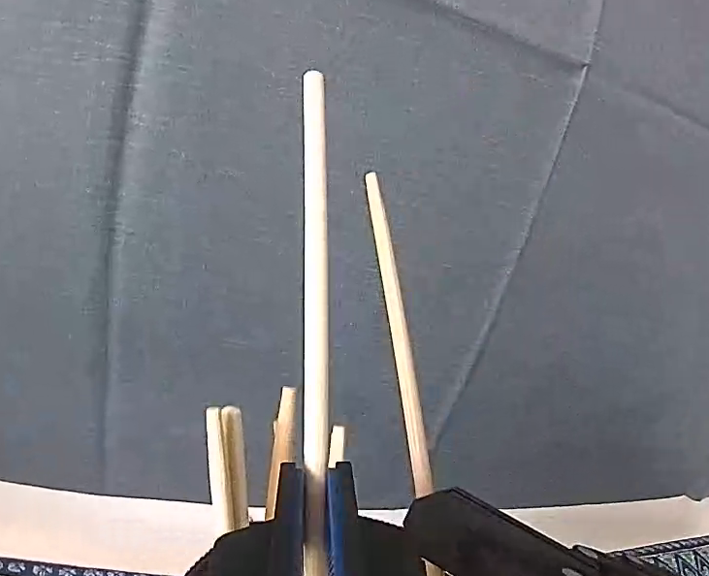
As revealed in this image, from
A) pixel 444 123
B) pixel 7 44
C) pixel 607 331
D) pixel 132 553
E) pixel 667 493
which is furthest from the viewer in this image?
pixel 667 493

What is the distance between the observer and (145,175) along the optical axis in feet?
0.795

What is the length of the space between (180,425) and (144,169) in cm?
14.5

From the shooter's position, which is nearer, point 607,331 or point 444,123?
point 444,123

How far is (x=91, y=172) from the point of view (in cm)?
23.5

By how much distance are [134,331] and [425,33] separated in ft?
0.636

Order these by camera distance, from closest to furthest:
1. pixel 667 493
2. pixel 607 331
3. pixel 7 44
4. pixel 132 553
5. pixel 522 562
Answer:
pixel 522 562 → pixel 7 44 → pixel 132 553 → pixel 607 331 → pixel 667 493

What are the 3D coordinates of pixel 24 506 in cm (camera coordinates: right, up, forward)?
(-19.4, -12.8, 29.8)

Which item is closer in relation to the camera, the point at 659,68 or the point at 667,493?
the point at 659,68

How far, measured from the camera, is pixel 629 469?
0.448 meters

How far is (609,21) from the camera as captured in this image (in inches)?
10.35

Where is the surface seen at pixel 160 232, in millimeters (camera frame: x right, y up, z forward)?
(-86, 26, 256)

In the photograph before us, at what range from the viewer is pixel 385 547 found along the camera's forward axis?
0.283 feet

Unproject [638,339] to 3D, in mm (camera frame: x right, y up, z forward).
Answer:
(191, -32, 369)

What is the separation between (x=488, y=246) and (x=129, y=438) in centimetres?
22.0

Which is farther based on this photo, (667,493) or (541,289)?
(667,493)

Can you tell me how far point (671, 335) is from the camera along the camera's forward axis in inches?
14.85

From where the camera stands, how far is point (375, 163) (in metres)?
0.267

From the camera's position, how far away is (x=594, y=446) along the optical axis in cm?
41.4

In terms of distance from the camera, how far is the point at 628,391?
0.394 m

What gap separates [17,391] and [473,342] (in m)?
0.250

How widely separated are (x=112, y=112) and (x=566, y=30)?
0.695ft

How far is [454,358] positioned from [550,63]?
16.7cm
